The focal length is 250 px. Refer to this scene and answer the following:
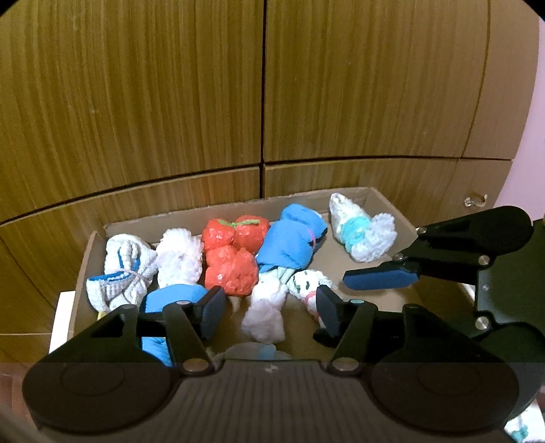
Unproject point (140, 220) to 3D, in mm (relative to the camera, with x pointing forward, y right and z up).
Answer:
(206, -118, 5)

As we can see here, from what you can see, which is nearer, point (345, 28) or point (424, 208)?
point (345, 28)

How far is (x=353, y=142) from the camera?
23.2 centimetres

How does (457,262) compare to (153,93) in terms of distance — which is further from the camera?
(153,93)

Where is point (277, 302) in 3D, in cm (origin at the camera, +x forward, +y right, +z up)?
(17.7, 0.4, -5.5)

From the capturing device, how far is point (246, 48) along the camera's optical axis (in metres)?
0.150

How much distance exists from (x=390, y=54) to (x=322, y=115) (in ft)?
0.316

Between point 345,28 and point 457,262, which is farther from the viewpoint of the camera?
point 345,28

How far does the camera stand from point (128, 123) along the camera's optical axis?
0.510 feet

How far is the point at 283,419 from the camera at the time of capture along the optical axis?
0.041m

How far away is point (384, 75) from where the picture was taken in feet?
0.624

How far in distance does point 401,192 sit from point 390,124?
4.23 inches

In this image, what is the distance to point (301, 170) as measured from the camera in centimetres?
23.4

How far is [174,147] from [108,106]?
65 mm

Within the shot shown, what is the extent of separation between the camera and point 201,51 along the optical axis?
14.1 centimetres

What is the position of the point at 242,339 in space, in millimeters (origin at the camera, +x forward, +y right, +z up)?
(167, -21, -81)

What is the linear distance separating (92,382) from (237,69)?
19.4cm

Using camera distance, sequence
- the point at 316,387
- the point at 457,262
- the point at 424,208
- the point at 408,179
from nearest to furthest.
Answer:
the point at 316,387, the point at 457,262, the point at 408,179, the point at 424,208

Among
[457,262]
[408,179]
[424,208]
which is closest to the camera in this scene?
[457,262]

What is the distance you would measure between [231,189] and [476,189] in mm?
472

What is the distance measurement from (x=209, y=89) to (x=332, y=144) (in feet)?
0.405

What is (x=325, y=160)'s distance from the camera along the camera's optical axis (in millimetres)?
240

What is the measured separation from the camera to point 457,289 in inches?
6.18
